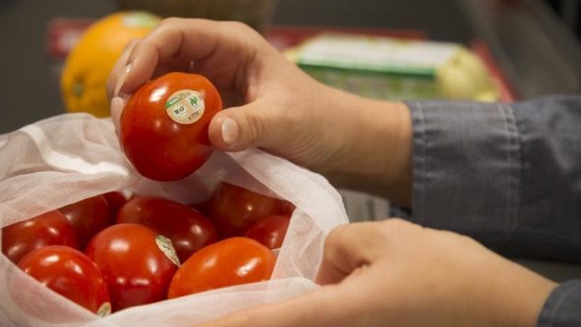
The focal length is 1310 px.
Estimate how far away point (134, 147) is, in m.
0.685
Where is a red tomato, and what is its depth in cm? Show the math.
Location: (169, 125)
Endpoints: (144, 175), (194, 74)
Span in the image = √((194 - 144)² + (175 - 74)²) = 113 px
True span ≈ 5.9 cm
Depth = focal length · true span / span in the image = 1310 · 5.9 / 113 = 68.4 cm
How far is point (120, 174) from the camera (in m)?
0.706
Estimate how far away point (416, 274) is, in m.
0.598
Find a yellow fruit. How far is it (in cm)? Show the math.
Location: (100, 60)
Endpoints: (67, 110), (132, 12)
Span in the image = √((132 - 67)² + (110 - 12)²) = 118 px
True span ≈ 8.4 cm
Depth = focal length · true span / span in the image = 1310 · 8.4 / 118 = 93.3 cm
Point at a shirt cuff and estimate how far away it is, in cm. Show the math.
Location: (466, 168)
Endpoints: (450, 101), (487, 245)
Span in the image = √((487 - 450)² + (245 - 101)²) = 149 px
True span ≈ 9.2 cm
Depth = focal length · true span / span in the image = 1310 · 9.2 / 149 = 80.9 cm
